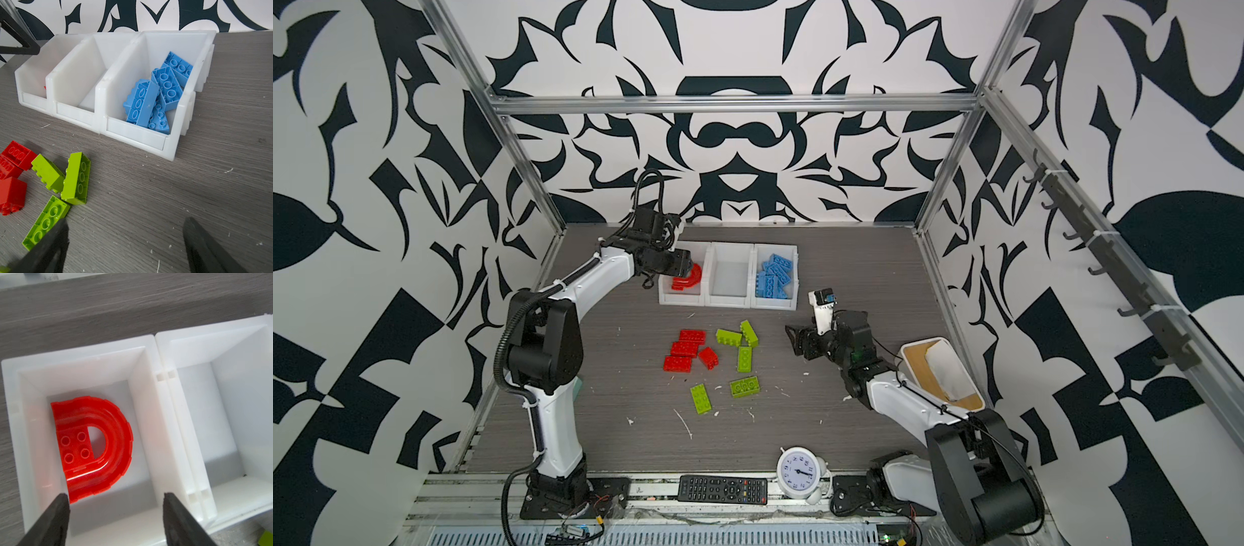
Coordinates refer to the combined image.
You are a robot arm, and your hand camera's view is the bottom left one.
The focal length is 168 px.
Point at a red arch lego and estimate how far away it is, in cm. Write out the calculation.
Location: (109, 420)
Endpoints: (60, 453), (132, 439)
Size in pixels = sqrt((132 - 60)^2 + (453 - 439)^2) = 73 px
True size ≈ 7.6 cm
Distance from the camera = focal length * true size / size in pixels = 168 * 7.6 / 73 = 17.5 cm
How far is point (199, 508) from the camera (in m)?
0.122
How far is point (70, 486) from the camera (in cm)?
17.0
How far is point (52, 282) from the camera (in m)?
0.223
